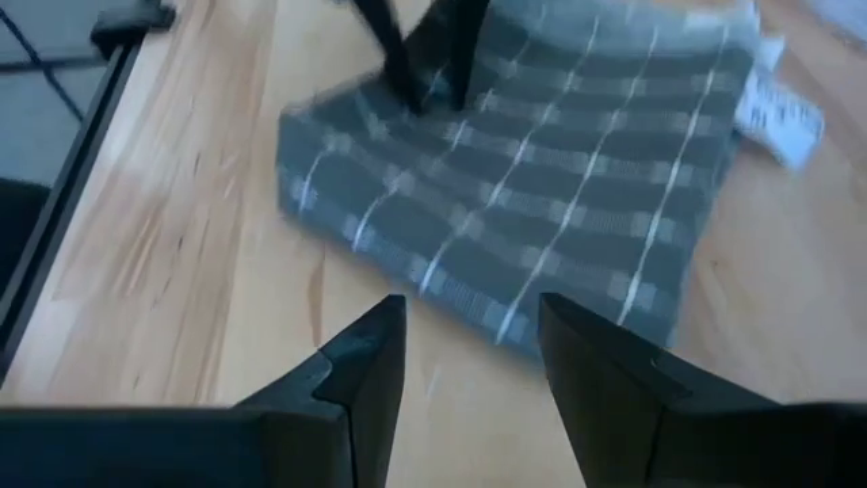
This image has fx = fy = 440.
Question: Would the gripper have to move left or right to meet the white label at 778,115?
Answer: right

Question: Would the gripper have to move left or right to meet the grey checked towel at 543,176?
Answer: right

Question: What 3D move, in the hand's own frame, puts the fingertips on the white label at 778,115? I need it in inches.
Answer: 6.7 right, 1.6 up, 5.6 forward

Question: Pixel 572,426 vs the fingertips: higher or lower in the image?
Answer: lower

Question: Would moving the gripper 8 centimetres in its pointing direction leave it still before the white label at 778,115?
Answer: yes

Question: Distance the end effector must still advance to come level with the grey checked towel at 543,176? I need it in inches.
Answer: 4.6

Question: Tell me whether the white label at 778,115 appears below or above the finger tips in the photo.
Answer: above

